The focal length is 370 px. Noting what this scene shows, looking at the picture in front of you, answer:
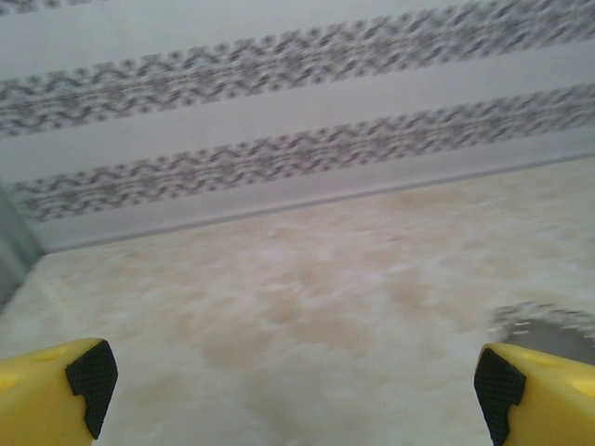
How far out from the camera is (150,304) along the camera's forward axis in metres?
0.43

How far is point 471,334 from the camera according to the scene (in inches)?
13.31

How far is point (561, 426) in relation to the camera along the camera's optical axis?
0.215ft

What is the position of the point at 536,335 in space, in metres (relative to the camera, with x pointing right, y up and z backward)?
(0.222, -0.099, -0.327)

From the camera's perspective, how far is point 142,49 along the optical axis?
0.46 m

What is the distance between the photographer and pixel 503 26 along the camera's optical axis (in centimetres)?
49.3

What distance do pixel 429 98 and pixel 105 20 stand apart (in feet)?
1.45

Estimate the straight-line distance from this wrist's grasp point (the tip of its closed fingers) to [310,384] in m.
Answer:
0.25

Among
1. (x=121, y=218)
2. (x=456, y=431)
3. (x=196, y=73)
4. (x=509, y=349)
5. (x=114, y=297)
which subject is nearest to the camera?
(x=509, y=349)

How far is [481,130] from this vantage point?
0.57 meters

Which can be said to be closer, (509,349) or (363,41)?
(509,349)

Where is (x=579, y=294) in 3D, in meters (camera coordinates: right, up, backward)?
(0.286, -0.068, -0.359)

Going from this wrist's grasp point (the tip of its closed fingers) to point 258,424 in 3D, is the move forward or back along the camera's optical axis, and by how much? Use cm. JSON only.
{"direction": "forward", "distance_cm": 20.2}

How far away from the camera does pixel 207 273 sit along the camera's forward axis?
46.4 cm

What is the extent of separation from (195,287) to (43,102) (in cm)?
31.8

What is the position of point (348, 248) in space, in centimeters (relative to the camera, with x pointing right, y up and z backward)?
(7.2, -2.9, -46.7)

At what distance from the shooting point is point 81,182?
0.54 meters

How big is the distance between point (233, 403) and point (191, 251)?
0.802 feet

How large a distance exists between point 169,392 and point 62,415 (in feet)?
0.94

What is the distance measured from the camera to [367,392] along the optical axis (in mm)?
306

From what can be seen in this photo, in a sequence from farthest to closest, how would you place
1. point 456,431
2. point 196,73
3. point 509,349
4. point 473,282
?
point 196,73 → point 473,282 → point 456,431 → point 509,349

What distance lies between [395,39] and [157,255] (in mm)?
439

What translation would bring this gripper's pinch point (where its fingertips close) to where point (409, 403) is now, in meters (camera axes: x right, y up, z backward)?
(0.095, -0.109, -0.199)

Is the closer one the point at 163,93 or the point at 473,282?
the point at 473,282

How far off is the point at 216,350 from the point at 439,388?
207 millimetres

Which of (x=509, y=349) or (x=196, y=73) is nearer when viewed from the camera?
(x=509, y=349)

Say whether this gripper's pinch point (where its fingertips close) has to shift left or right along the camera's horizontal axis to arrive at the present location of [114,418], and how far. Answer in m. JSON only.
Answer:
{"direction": "left", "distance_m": 0.155}
